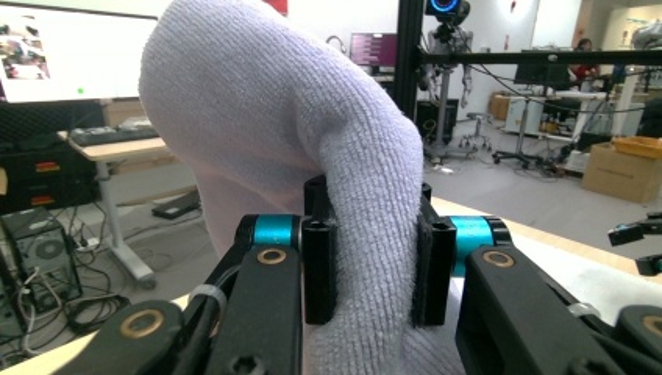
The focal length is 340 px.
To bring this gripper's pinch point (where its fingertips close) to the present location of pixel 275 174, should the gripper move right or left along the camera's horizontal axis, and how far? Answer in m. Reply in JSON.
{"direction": "left", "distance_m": 0.028}

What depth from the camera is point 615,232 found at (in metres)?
0.487

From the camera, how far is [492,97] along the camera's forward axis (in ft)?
15.144

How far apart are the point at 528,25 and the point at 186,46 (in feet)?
16.760

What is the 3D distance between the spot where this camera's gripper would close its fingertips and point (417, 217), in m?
0.032

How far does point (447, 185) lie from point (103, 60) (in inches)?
97.03

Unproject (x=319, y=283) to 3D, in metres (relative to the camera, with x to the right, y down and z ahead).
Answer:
(-0.003, 0.022, 0.078)

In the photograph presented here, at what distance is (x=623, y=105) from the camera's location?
3.060m

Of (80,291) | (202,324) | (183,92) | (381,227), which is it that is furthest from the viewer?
(80,291)

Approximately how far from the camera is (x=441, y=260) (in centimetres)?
7.8

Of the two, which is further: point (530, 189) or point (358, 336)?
point (530, 189)

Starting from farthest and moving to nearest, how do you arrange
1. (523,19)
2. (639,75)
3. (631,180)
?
(523,19), (639,75), (631,180)

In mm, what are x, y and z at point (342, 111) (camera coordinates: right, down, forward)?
(3, -20, 90)

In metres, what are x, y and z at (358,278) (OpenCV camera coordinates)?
(0.006, 0.021, 0.079)

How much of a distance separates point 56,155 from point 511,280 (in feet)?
9.103

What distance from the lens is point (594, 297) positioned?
48.8 cm

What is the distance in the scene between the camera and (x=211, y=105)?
10.4 centimetres

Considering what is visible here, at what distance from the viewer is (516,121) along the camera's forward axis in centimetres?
431.1

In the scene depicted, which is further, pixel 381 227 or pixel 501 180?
pixel 501 180

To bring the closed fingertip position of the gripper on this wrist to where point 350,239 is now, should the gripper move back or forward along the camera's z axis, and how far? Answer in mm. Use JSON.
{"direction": "back", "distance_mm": 32}

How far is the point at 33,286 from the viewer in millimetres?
1271

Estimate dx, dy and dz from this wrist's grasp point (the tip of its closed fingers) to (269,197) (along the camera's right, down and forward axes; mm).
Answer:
(-32, -4, 8)

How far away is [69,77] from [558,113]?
452.5 centimetres

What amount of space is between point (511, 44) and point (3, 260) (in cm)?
489.6

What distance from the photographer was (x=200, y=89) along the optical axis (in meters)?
0.103

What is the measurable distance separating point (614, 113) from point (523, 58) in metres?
2.584

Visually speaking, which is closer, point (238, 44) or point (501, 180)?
point (238, 44)
